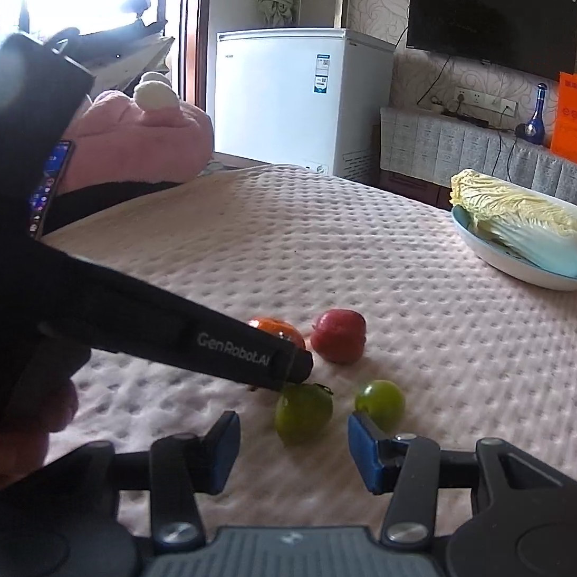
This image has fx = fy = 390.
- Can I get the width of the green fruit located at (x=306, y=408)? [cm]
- 2.8 centimeters.
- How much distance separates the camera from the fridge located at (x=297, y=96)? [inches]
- 64.8 inches.
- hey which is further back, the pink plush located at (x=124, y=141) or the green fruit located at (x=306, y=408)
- The pink plush.
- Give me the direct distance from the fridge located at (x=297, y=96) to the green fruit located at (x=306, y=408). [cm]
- 184.6 centimeters.
